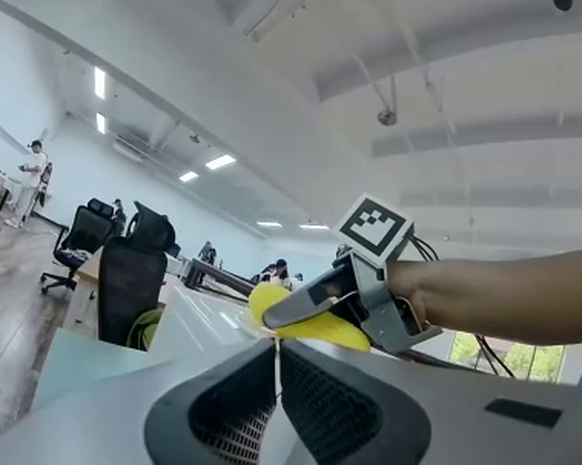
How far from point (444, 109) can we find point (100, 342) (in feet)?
11.87

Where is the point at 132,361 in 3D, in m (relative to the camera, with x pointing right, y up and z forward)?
(-0.370, -0.311, 0.439)

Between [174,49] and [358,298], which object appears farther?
[174,49]

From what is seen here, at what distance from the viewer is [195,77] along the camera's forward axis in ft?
5.88

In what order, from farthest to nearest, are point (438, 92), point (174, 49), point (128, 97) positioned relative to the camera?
1. point (128, 97)
2. point (438, 92)
3. point (174, 49)

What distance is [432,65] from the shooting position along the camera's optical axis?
1.81 m

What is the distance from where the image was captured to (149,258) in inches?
33.65

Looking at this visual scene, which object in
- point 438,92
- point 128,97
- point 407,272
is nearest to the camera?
point 407,272

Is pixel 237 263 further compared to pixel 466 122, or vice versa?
pixel 237 263

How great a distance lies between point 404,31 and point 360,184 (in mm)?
2305

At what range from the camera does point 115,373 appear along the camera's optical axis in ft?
1.19

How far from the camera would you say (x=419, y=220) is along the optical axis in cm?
485.5

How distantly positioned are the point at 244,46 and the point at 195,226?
4.89 m

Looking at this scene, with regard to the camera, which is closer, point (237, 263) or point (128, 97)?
point (128, 97)

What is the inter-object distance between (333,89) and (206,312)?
306.6cm

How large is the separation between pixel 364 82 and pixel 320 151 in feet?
3.35

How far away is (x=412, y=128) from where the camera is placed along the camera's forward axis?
2.92 metres

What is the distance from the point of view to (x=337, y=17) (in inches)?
68.88

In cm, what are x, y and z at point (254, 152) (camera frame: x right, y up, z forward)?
(-37.9, 83.8, 232.1)

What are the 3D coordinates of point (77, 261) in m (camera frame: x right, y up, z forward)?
(-2.091, -0.302, 1.753)

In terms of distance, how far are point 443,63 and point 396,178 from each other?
2.44 m

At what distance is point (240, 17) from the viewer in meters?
1.79

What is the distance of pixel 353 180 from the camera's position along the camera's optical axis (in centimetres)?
355.0
